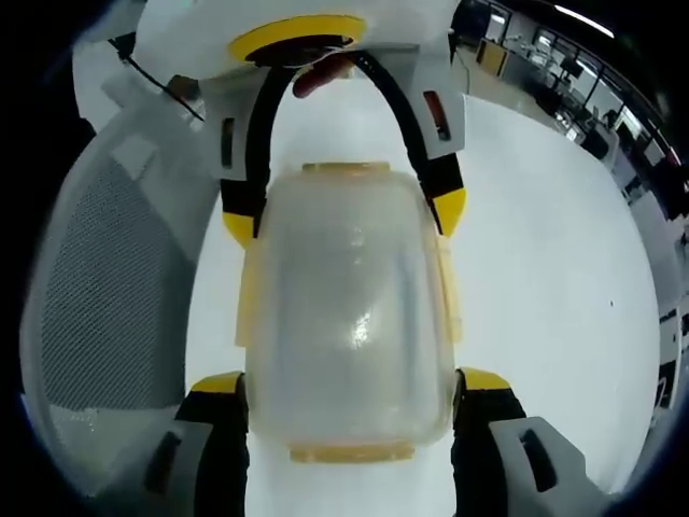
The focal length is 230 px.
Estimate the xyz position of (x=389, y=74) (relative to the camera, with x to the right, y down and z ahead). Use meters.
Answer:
(0.016, -0.075, 0.065)

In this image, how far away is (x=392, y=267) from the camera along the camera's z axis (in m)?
0.15

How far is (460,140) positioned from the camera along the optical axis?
87mm

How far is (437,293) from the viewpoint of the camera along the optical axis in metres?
0.14

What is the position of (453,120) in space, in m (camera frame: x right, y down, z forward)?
(0.047, -0.065, 0.079)

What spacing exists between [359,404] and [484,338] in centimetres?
12.9

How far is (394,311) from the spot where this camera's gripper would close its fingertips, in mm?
35

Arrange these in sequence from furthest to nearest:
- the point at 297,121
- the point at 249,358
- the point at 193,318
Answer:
the point at 297,121 → the point at 193,318 → the point at 249,358

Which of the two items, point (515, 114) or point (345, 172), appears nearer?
point (345, 172)

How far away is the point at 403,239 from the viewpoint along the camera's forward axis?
0.16 meters

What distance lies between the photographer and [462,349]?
0.17 meters

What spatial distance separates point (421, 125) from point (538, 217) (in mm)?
273

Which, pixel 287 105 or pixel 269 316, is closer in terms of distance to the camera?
pixel 269 316

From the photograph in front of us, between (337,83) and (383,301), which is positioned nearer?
(383,301)

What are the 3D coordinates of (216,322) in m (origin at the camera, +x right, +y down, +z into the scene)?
(-0.119, 0.052, 0.176)

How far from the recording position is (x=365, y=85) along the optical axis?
13.54 inches

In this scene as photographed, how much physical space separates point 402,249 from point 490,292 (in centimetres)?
11.1

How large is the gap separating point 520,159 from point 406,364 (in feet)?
1.26

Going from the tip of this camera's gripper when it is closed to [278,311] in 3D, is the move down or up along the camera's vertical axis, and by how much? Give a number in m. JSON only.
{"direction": "up", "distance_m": 0.026}

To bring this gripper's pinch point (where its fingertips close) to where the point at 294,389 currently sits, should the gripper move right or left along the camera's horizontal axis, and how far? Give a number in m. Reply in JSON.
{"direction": "left", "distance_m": 0.045}

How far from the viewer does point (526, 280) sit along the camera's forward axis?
19.3cm

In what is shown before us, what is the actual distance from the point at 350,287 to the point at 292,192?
3.39 inches

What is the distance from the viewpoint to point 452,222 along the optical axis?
0.12m

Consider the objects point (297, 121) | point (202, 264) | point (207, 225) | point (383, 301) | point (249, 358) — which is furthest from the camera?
point (297, 121)

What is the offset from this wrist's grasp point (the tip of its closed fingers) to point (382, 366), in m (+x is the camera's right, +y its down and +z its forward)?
(0.010, 0.008, 0.003)

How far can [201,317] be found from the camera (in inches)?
6.98

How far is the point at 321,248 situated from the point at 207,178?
204mm
